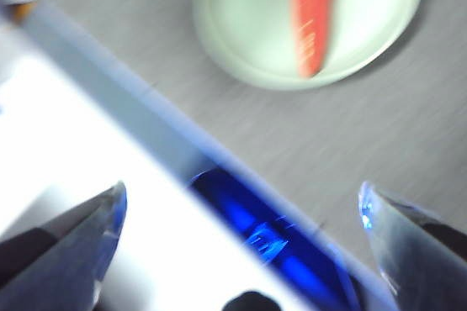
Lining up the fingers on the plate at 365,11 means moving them 0.109 m right and 0.040 m up.
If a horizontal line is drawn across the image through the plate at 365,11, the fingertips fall below it.
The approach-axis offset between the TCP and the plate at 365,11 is 0.242 m.
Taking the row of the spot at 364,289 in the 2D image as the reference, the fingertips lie above it.
